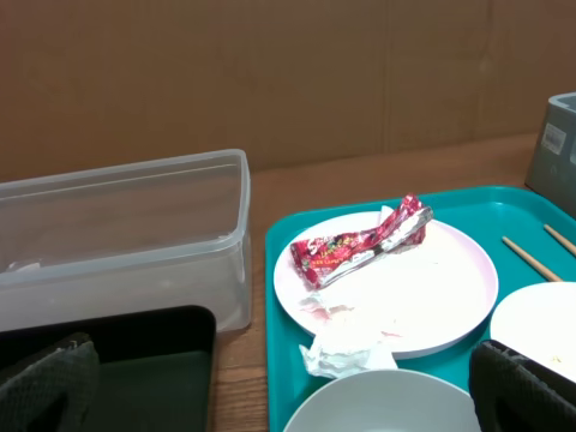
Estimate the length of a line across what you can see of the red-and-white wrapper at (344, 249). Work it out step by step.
Physical size ≈ 14.0 cm
Endpoints: (296, 269), (432, 213)
Size in pixels = √((432 − 296)² + (269 − 213)²) = 147 px
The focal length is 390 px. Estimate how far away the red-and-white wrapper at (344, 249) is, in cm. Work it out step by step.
Depth = focal length × physical size ÷ size in pixels = 390 × 14.0 ÷ 147 = 37.1 cm
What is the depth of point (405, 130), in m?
0.598
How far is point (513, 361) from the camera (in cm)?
8.0
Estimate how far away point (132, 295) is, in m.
0.288
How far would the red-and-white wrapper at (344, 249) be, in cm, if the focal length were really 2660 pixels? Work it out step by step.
Depth = focal length × physical size ÷ size in pixels = 2660 × 14.0 ÷ 147 = 253.3 cm
